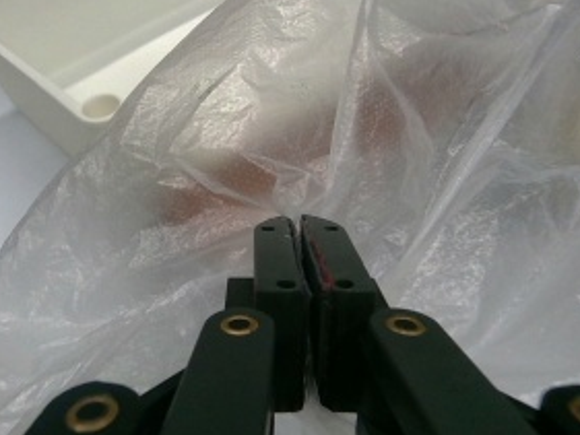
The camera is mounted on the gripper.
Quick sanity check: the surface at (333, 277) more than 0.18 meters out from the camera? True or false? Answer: false
